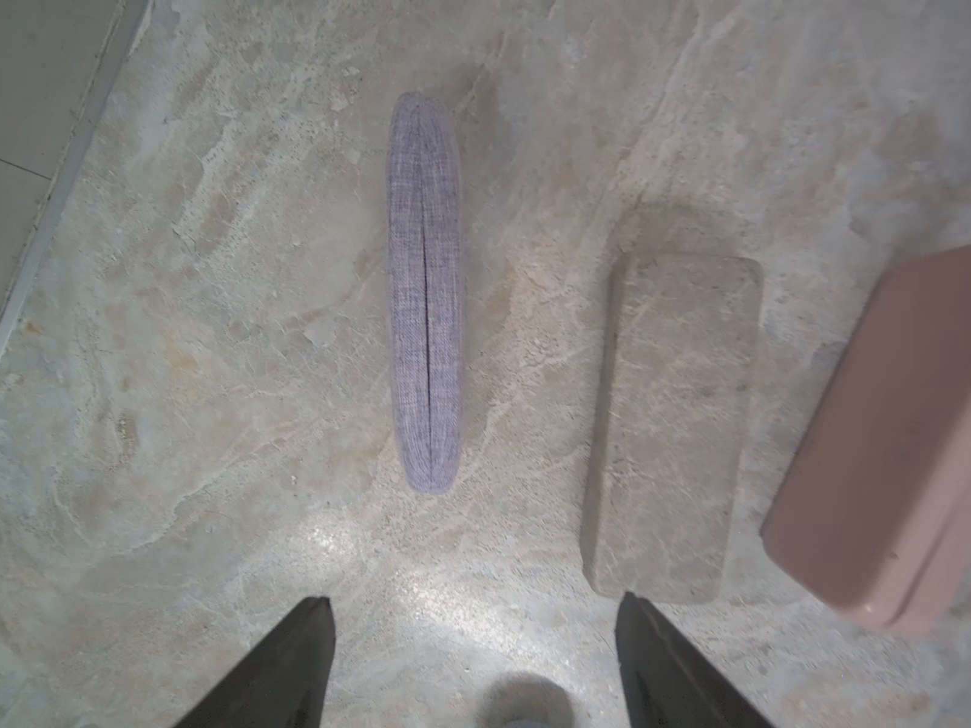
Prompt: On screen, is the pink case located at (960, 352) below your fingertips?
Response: No

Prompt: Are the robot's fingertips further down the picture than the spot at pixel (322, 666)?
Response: No

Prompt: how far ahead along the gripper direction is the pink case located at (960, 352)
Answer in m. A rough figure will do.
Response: Approximately 0.09 m

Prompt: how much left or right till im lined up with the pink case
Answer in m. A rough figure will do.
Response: Right: 0.20 m

